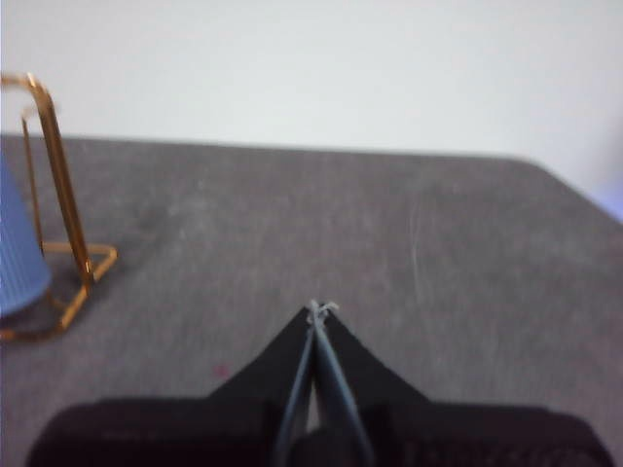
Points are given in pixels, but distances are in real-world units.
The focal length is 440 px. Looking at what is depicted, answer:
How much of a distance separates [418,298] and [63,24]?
644 millimetres

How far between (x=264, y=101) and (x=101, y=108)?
10.22 inches

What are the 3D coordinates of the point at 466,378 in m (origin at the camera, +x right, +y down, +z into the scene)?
(0.102, 0.102, 0.306)

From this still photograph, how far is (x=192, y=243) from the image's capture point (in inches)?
17.43

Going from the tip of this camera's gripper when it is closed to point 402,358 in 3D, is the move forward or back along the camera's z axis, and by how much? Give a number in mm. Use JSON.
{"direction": "forward", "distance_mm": 186}

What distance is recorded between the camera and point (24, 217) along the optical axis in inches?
11.34

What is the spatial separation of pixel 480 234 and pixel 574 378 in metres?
0.215

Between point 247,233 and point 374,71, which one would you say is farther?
point 374,71

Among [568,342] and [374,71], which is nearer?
[568,342]

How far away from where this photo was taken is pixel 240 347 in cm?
31.7

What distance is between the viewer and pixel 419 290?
0.397 m

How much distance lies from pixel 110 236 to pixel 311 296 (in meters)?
0.220

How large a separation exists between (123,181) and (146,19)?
0.861 ft

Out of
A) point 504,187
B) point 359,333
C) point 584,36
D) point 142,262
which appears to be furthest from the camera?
point 584,36

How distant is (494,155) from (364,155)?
9.51 inches

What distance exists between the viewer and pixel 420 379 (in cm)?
30.2

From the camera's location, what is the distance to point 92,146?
2.245 feet

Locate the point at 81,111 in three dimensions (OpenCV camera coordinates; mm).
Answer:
(-382, -194, 708)

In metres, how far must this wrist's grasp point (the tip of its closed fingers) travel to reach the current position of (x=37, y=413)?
0.222

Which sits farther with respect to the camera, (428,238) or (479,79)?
(479,79)

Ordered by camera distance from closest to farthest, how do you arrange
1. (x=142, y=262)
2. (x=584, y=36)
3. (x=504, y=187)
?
(x=142, y=262), (x=504, y=187), (x=584, y=36)

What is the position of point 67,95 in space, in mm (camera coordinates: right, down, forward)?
(-396, -215, 695)

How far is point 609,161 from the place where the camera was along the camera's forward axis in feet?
2.623

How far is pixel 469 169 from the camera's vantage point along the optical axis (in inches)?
27.85

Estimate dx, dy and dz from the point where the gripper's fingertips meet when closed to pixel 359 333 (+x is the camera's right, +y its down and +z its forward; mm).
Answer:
(31, 53, 207)

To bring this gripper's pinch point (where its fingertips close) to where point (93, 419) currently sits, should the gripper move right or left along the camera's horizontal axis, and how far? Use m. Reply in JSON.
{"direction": "left", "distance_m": 0.027}

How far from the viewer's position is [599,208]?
59.6 cm
